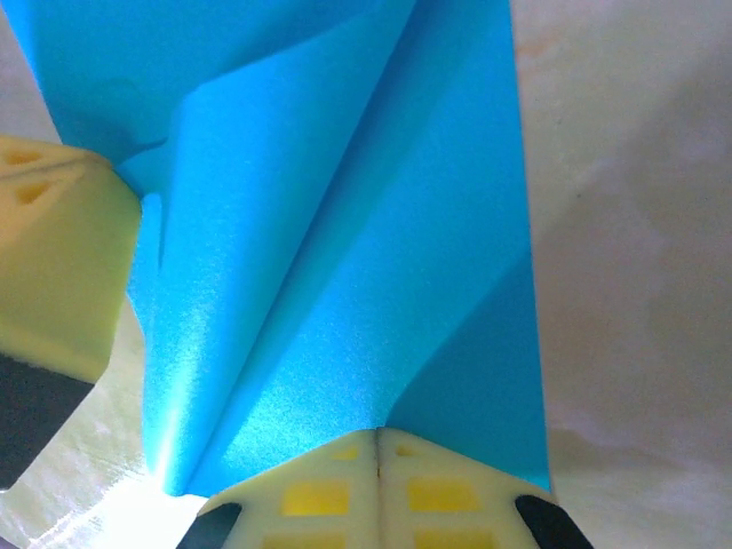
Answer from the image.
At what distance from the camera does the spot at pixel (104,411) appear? 146 millimetres
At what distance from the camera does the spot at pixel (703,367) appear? 61 millimetres
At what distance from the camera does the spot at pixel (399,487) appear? 68 millimetres
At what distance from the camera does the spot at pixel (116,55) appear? 82 millimetres
